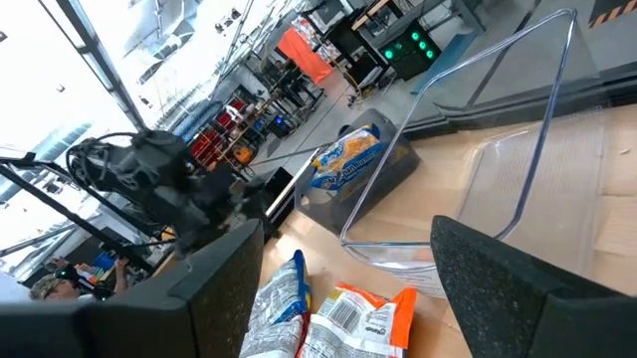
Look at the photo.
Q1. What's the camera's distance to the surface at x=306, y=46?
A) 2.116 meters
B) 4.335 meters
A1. B

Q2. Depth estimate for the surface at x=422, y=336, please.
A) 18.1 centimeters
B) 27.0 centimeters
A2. B

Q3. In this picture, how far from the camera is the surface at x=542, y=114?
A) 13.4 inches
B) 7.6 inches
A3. A

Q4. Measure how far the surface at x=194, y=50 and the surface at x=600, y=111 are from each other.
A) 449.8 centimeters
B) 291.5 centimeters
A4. A

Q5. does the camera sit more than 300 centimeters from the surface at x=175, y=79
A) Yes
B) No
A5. A

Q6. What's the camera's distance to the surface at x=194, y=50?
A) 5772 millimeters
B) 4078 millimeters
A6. B

